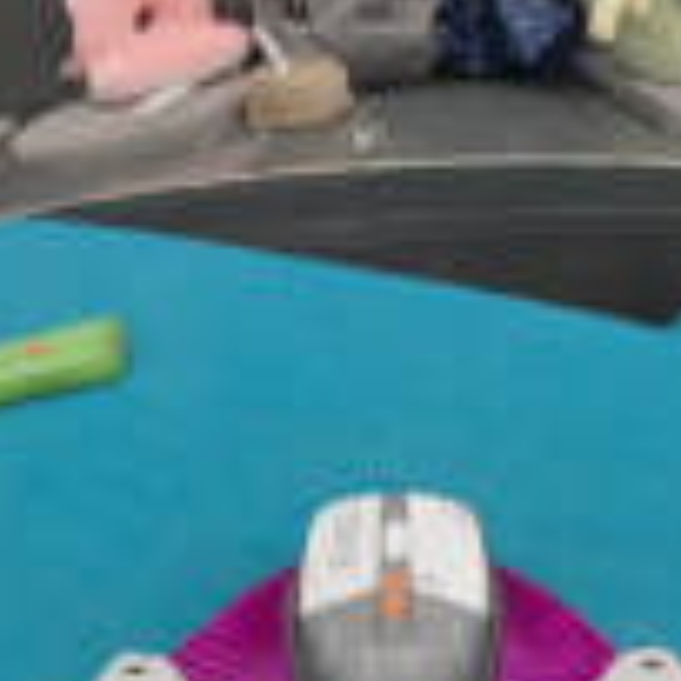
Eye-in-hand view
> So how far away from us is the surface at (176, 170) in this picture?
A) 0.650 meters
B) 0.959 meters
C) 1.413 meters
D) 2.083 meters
A)
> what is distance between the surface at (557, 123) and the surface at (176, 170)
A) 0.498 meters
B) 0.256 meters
A)
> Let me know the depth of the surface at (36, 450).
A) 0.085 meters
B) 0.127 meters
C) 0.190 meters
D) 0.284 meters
D)
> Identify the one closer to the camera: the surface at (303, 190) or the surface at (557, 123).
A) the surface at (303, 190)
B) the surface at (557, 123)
A)
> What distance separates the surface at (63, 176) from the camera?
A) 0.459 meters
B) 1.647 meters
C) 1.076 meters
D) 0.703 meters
D)
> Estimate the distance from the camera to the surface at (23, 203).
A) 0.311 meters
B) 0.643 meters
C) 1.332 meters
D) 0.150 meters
B)
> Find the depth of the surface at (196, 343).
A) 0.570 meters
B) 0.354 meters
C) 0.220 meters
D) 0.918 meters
B)
